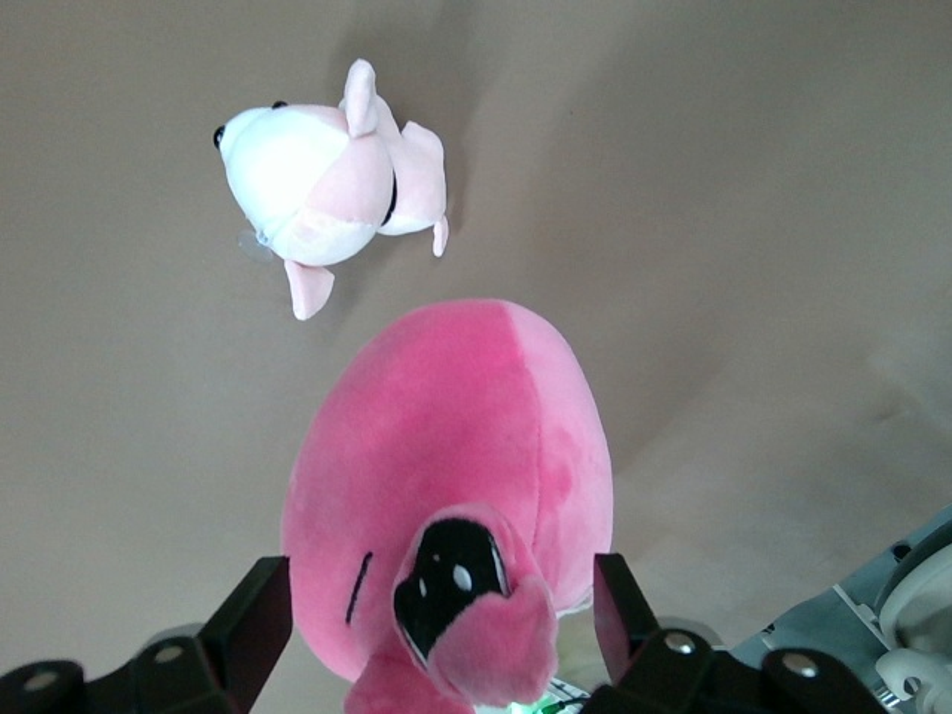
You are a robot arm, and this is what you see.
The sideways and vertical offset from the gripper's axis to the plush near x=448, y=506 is 0.2 cm right and 1.4 cm up.
